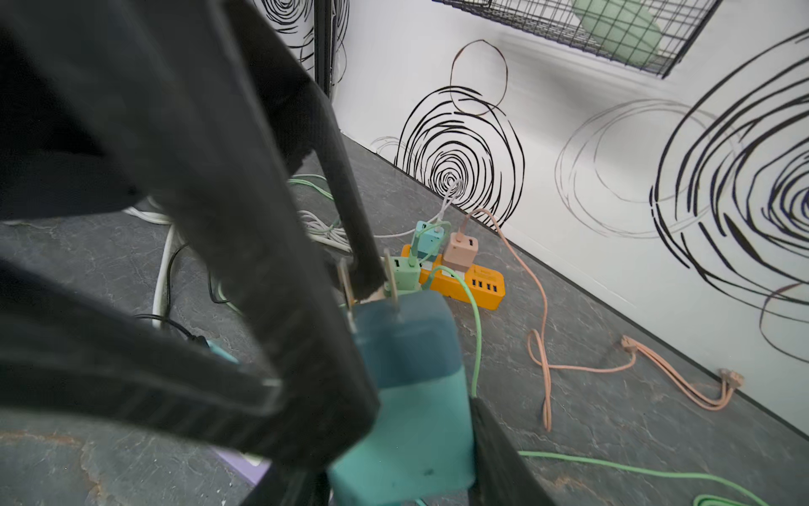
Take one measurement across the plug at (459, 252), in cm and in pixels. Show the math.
True size ≈ 5.1 cm
Edge pixels: (454, 270), (466, 235)
Size in pixels = √((466 − 454)² + (270 − 235)²) = 37 px
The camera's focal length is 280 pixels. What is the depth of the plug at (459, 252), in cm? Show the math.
Distance from the camera = focal length × true size ÷ size in pixels = 280 × 5.1 ÷ 37 = 38.6 cm
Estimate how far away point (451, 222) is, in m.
0.56
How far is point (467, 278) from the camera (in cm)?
41.2
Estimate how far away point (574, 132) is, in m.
0.46
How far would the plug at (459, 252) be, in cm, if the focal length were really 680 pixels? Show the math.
Distance from the camera = focal length × true size ÷ size in pixels = 680 × 5.1 ÷ 37 = 93.7 cm
